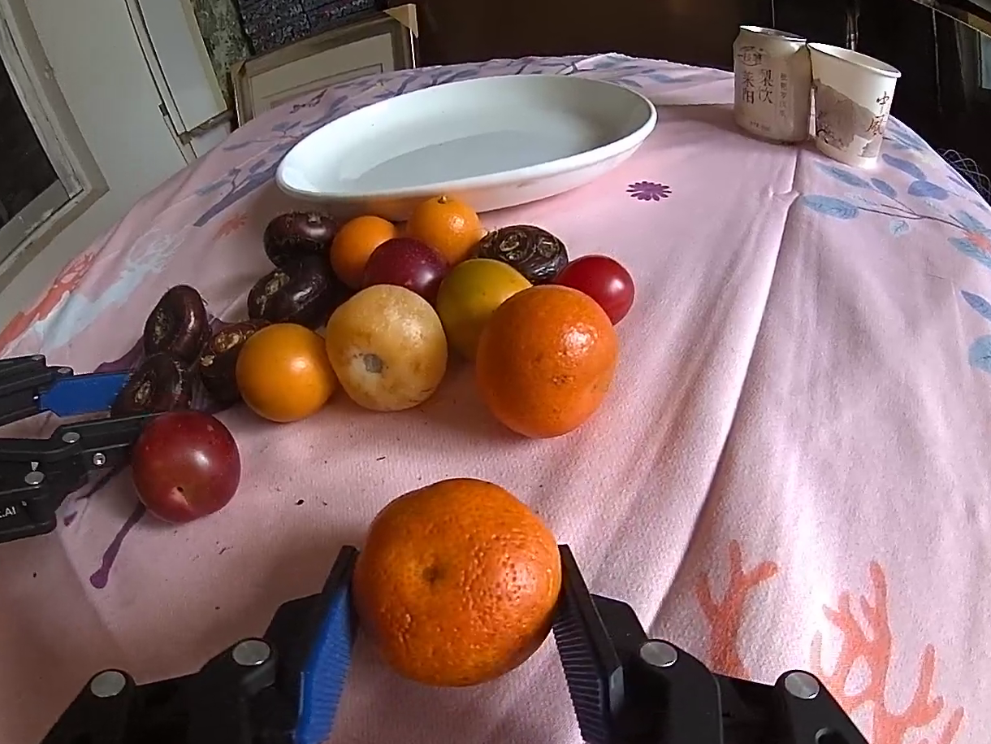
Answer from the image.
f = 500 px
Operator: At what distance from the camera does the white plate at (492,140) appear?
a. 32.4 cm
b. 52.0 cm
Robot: a
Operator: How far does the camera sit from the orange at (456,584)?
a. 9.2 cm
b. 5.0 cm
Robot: a
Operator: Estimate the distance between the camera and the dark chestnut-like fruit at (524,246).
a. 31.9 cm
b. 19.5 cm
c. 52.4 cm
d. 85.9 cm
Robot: b
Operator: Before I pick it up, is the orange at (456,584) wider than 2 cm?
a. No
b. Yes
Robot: b
